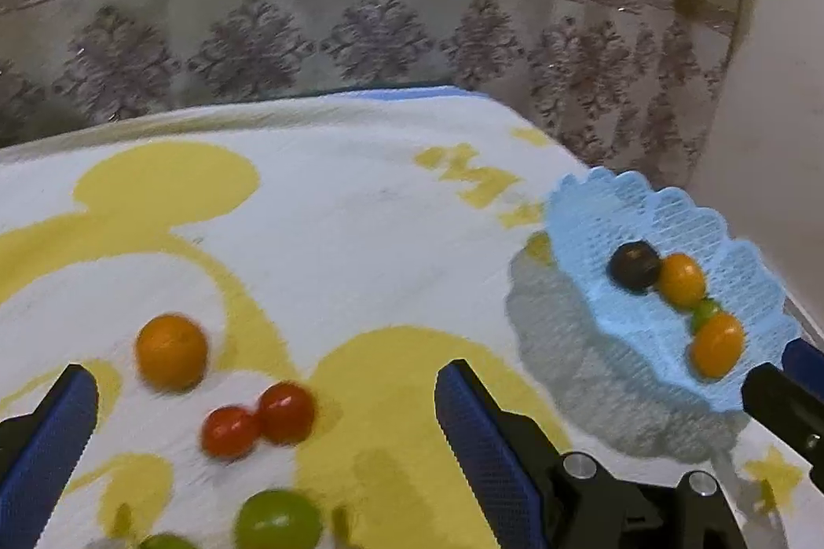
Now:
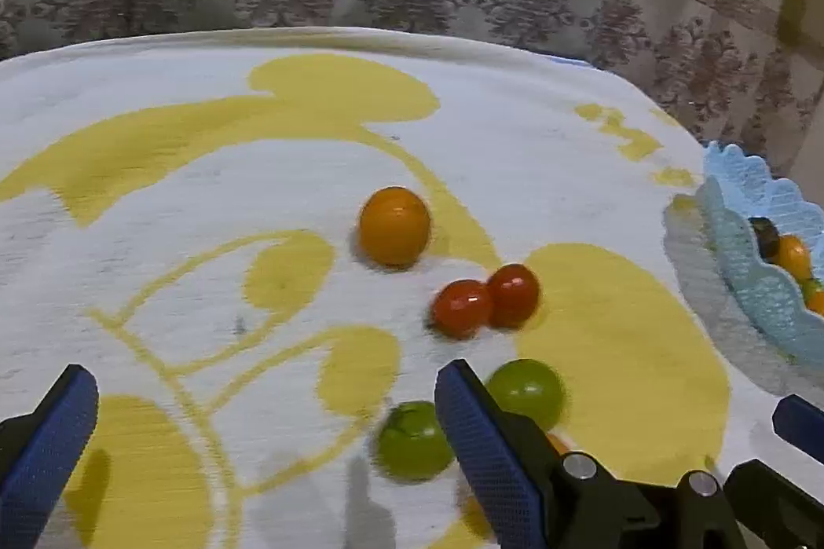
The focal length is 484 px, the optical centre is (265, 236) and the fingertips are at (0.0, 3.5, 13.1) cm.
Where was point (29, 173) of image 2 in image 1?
out of view
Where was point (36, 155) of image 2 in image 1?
out of view
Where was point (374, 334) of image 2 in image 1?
[151, 461]
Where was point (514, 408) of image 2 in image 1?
[255, 541]
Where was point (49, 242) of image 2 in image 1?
out of view
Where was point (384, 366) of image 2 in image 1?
[157, 492]
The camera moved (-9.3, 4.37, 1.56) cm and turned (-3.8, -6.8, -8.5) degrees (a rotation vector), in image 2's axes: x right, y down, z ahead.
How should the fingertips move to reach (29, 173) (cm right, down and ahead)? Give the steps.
Same point in image 1: out of view, so can't triangulate
Depth by eye ≈ 27.3 cm
Right of the camera ≈ -14.7 cm
Down from the camera ≈ -3.9 cm
Offset = (right, down, depth) - fingertips = (-14.7, -3.9, 27.3) - (0.0, 3.5, 13.1) = (-14.7, -7.4, 14.2) cm
Is that point where the fingertips would close? no
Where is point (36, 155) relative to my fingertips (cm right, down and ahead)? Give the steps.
Same point in image 1: out of view, so can't triangulate
Depth by eye ≈ 28.8 cm
Right of the camera ≈ -15.0 cm
Down from the camera ≈ -5.3 cm
Offset = (right, down, depth) - fingertips = (-15.0, -5.3, 28.8) - (0.0, 3.5, 13.1) = (-15.0, -8.8, 15.7) cm
Is that point where the fingertips would close? no
